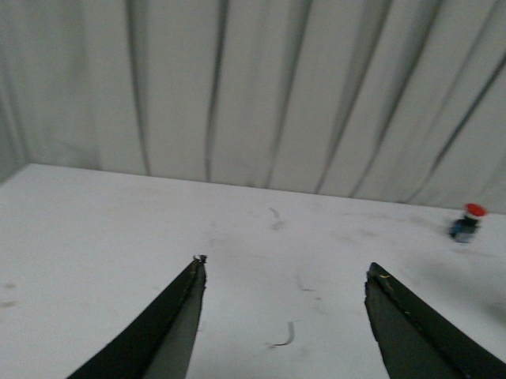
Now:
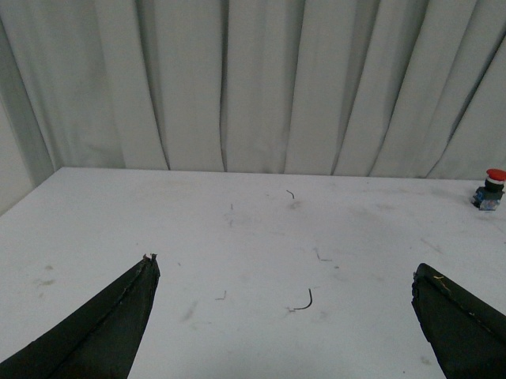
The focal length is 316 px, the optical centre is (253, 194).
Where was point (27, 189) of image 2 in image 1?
out of view
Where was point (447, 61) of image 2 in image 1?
[441, 96]
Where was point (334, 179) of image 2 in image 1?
[318, 199]
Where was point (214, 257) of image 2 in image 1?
hidden
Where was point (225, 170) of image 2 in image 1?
[208, 180]
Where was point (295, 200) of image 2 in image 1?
[278, 219]
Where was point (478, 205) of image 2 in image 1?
[454, 236]
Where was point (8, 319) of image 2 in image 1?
out of view
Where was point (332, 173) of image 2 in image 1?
[316, 192]
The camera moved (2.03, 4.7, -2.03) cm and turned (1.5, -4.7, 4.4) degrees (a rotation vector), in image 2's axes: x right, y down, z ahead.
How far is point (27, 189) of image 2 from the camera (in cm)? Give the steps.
Same point in image 1: out of view, so can't triangulate
Depth by eye ≈ 61.1 cm
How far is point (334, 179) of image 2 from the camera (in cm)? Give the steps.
Same point in image 1: (318, 199)
Lens distortion: small
Corrected for the turn = (318, 199) rotated by (-1.5, 4.7, -4.4) degrees = (346, 201)
Parallax in y = 201 - 179 = 22 px
Pixels from centre = 201 - 194 = 7 px
Depth = (focal length · move down - pixels from centre · move ahead) / parallax = (316 · 4.7 - 7 · (-2.03)) / 22 = (1485.2 - (-14.21)) / 22 = 1499.41 / 22 = 68.2 cm
